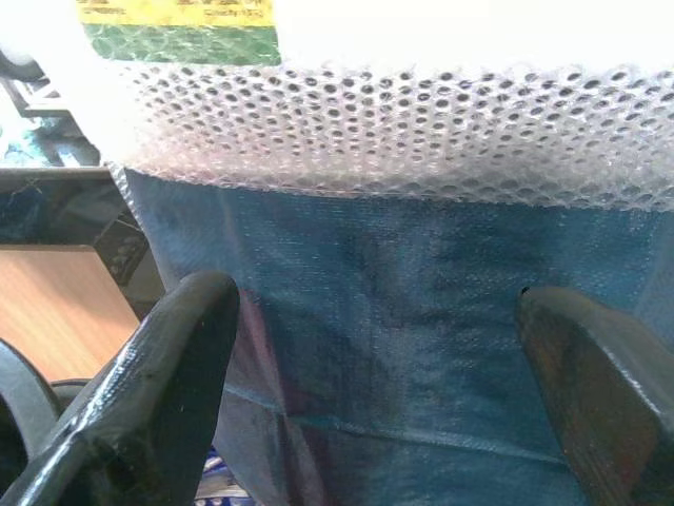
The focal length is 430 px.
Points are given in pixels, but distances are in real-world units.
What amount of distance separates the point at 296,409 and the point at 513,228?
0.740 ft

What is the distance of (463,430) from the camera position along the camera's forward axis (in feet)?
1.025

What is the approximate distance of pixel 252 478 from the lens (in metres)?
0.457

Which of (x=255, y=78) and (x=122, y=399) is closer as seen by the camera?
(x=122, y=399)

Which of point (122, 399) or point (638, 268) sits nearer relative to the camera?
point (122, 399)

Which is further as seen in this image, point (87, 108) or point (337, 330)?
point (337, 330)

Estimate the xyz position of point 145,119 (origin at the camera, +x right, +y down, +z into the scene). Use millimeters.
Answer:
(-90, -61, 196)

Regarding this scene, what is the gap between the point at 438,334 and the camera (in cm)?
26.5

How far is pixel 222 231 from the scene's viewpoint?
24.8cm

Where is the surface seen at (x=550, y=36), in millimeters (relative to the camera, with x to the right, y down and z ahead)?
(70, -71, 140)

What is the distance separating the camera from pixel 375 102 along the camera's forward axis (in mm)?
167

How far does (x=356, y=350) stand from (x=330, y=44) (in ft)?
0.637

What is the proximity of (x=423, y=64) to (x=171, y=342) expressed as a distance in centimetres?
13.1

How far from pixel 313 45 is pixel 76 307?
1.589 feet

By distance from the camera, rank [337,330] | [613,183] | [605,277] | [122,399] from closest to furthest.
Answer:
1. [122,399]
2. [613,183]
3. [605,277]
4. [337,330]

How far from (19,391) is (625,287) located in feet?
0.894

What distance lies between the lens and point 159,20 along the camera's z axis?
15.7 centimetres

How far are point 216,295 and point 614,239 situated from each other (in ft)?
0.651

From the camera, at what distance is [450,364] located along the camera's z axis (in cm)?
27.8

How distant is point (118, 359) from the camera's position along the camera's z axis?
6.4 cm

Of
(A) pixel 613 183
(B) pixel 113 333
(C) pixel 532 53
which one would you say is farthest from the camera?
(B) pixel 113 333

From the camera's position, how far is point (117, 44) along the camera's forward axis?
169mm

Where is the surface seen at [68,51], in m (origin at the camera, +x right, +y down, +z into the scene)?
(-0.113, -0.083, 0.177)
